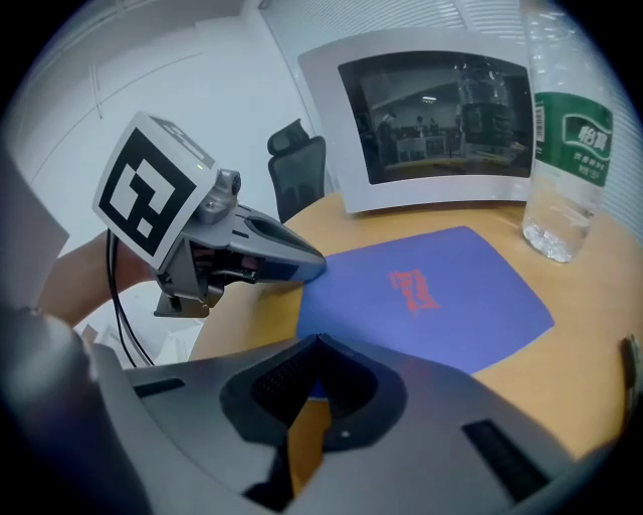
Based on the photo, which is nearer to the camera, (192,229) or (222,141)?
(192,229)

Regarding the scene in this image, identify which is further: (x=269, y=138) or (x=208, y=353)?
(x=269, y=138)

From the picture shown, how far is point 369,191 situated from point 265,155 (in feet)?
3.75

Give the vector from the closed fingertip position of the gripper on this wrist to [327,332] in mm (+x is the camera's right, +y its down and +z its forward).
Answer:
(11, 4, 7)

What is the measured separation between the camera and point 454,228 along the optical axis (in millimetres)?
151

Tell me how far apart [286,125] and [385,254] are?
136.1 cm

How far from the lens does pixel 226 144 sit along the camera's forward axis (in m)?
0.80

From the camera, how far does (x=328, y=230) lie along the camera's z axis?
248 millimetres

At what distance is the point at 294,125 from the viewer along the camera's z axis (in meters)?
0.78

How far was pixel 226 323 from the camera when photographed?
157 mm

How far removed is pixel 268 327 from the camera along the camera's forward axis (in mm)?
135

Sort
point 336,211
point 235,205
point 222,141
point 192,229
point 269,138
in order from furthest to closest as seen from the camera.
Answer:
point 269,138 → point 222,141 → point 336,211 → point 235,205 → point 192,229

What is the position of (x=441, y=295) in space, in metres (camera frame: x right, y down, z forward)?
(0.095, 0.028, 0.102)

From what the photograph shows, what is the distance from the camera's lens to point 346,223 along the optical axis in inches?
9.79

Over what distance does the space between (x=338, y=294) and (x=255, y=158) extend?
122.8cm

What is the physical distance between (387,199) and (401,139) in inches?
3.26

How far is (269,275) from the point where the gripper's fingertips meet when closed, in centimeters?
5.7

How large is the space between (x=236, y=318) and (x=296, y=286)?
8.2cm

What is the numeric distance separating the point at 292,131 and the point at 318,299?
1114 mm

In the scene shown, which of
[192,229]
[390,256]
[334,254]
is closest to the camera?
[192,229]

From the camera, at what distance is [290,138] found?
0.84 meters

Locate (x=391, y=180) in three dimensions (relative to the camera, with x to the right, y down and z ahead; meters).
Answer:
(0.094, -0.108, 0.183)

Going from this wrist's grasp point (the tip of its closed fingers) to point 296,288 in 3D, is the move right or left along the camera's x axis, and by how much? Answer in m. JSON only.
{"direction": "left", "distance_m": 0.021}

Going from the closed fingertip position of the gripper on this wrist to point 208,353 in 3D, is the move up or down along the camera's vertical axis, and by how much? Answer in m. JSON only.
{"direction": "down", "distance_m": 0.057}

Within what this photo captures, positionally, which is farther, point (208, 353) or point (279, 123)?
point (279, 123)

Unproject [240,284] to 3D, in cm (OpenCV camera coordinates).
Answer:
(-12.3, 3.6, 21.2)

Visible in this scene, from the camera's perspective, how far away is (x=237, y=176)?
10.8 cm
